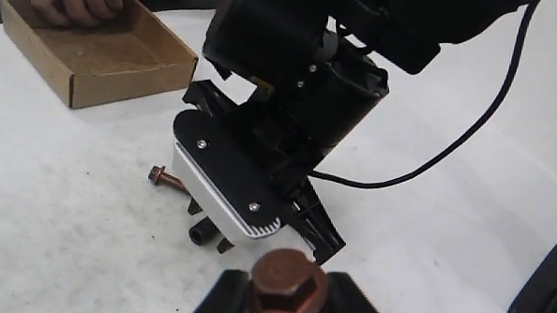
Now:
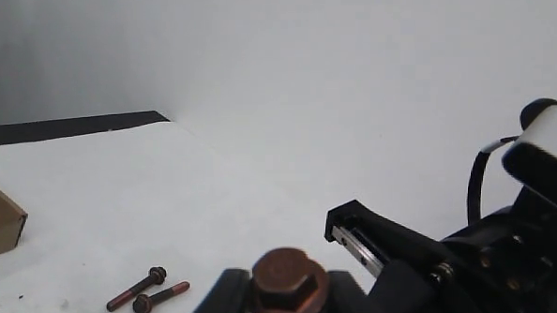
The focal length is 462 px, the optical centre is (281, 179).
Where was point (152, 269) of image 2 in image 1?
hidden
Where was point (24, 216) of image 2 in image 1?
[196, 58]
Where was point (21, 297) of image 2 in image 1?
hidden
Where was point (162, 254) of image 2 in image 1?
hidden
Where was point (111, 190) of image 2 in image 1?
hidden
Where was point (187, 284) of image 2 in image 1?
hidden
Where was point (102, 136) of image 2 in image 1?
hidden
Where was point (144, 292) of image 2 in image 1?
hidden
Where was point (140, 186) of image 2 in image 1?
hidden
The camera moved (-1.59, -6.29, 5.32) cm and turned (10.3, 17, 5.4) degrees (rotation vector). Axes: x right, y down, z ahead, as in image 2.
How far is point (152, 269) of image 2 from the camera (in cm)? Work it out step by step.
Same point in image 1: hidden, so can't triangulate
Depth by eye ≈ 49.3 cm
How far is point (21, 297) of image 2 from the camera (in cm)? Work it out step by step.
Same point in image 1: hidden, so can't triangulate
Depth by eye ≈ 41.3 cm
